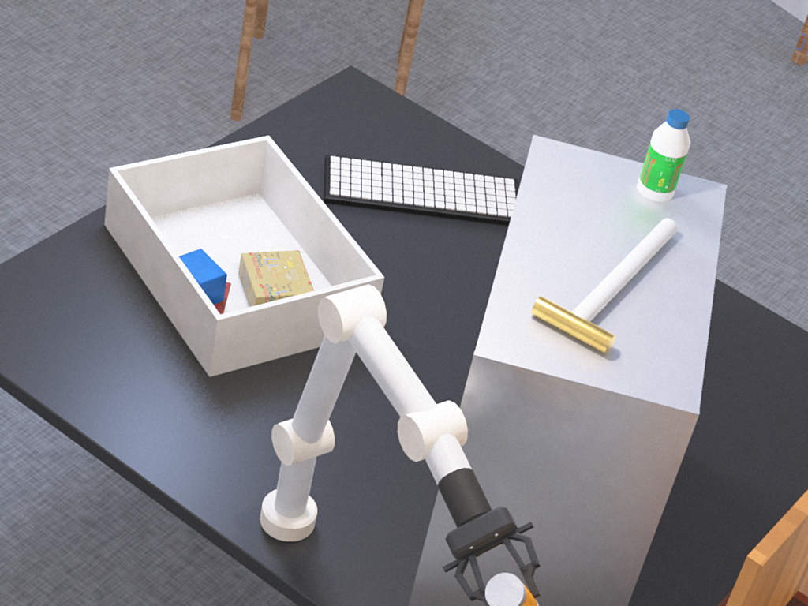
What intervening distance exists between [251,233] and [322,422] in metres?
0.735

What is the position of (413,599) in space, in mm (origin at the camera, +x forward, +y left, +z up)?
(2664, -13, -416)

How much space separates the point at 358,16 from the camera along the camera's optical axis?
5.087m

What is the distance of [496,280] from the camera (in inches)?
97.85

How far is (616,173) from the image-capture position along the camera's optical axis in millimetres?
2717

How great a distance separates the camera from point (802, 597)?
2405 millimetres

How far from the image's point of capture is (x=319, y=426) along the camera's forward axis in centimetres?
260.6

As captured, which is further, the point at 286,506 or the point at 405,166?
the point at 405,166

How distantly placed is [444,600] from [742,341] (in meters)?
0.885

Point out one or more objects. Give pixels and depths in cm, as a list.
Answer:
- keyboard [419,190]: 341.4 cm
- hammer [604,293]: 246.3 cm

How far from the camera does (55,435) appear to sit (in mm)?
3729

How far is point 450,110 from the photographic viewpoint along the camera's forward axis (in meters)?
4.822

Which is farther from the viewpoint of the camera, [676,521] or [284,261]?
[284,261]

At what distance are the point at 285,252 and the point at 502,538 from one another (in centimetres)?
97.6

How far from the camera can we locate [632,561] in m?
2.532

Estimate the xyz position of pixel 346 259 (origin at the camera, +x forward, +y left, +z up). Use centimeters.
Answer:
(312.5, 9.4, 7.1)

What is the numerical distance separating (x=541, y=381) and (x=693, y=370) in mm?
201

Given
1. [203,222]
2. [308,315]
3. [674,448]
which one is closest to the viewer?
[674,448]
